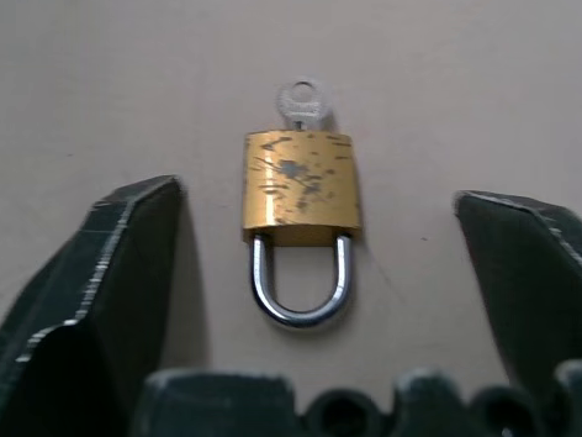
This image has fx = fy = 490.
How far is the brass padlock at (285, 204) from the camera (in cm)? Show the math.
Actual span ≈ 2.3 cm
Endpoints: (243, 204), (358, 204)
Span in pixels = 358 − 243 = 115 px
Depth = focal length × actual span / span in pixels = 490 × 2.3 / 115 = 9.8 cm
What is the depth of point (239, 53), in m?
0.125
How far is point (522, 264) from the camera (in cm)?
7.7
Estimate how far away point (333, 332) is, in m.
0.091
